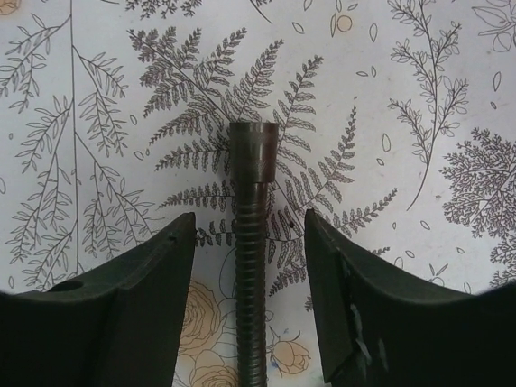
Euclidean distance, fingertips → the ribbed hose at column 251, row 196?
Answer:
The ribbed hose at column 251, row 196 is 11 millimeters away.
